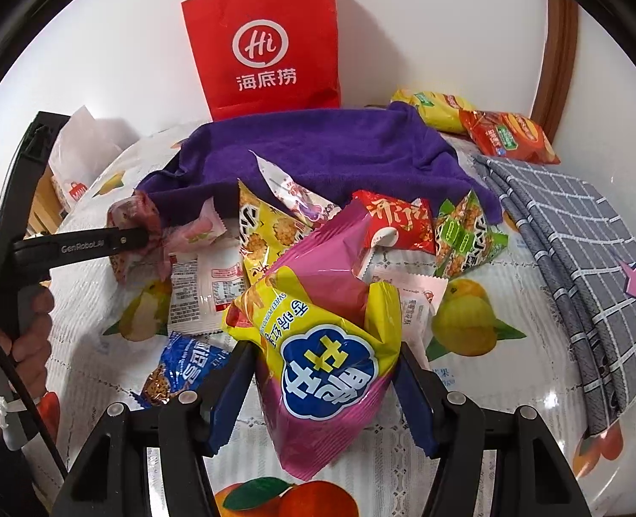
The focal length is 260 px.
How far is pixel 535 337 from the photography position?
0.455 feet

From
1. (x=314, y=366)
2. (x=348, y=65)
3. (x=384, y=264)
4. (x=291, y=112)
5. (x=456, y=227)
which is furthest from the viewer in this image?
(x=348, y=65)

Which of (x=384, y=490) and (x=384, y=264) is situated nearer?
(x=384, y=490)

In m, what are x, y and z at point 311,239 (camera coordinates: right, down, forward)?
(-0.003, -0.008, 0.109)

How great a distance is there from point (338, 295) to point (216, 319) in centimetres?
10.8

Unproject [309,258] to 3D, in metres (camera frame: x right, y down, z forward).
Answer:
(-0.003, 0.000, 0.101)

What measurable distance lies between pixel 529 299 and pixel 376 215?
147 mm

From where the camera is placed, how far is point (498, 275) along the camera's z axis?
17.9 centimetres

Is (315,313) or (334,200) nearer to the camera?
(315,313)

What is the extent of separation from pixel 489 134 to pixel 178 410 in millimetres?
440

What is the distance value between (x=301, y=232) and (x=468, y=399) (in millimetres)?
134

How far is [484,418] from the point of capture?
56 millimetres

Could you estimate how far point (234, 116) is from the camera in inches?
15.50

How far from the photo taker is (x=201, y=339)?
15.9cm

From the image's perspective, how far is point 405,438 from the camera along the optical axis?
112 millimetres

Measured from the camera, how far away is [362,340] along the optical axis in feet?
0.27

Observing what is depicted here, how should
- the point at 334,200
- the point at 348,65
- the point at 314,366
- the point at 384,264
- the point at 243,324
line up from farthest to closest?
the point at 348,65 > the point at 334,200 > the point at 384,264 > the point at 243,324 > the point at 314,366

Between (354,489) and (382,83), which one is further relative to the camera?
(382,83)

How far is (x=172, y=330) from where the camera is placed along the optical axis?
0.515 feet

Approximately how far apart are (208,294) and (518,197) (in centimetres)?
30.3

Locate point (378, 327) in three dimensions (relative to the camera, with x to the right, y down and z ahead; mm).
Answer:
(22, 25, 90)

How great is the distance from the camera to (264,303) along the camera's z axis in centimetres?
9.0

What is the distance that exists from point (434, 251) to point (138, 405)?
0.25 meters
